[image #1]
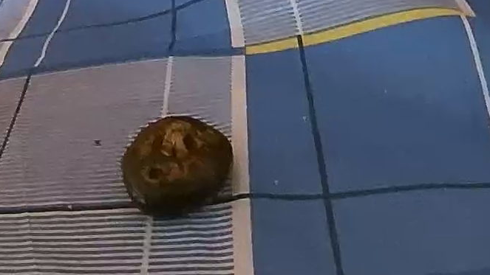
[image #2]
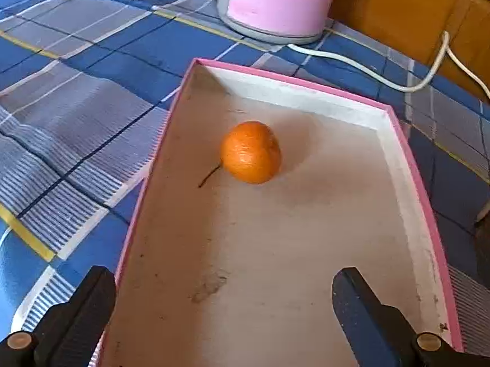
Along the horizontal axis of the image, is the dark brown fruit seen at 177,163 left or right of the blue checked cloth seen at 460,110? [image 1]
left
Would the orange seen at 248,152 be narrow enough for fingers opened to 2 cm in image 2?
no
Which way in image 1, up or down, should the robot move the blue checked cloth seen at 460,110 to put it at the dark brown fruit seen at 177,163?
down
